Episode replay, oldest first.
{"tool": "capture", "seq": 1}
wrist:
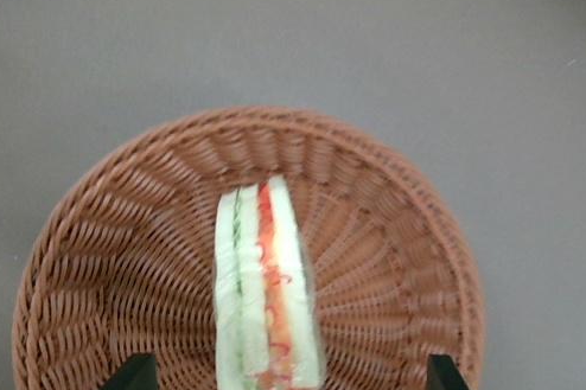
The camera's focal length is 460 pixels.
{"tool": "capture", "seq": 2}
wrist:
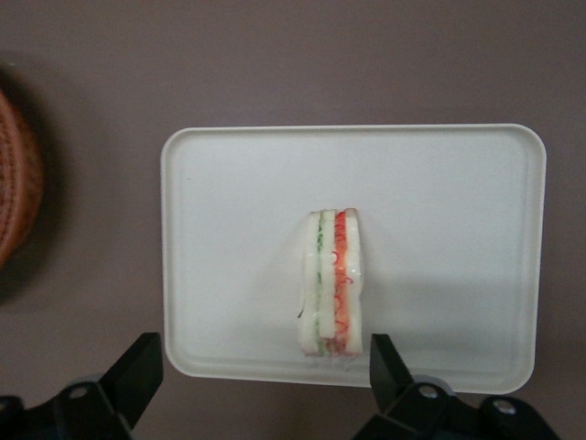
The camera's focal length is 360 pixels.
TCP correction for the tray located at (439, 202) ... 157 mm to the right and 42 mm up.
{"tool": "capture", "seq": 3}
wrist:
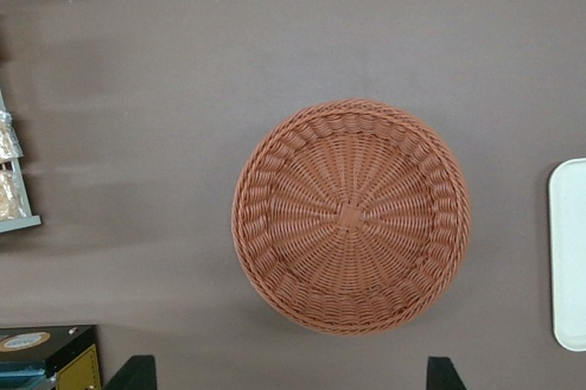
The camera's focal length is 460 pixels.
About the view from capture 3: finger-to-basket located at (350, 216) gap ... 445 mm.
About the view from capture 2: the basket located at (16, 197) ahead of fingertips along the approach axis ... 190 mm.
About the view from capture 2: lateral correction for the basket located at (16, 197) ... Left.
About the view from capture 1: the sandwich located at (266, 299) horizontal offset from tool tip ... 20 mm to the left.
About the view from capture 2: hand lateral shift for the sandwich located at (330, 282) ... 44 mm to the right.
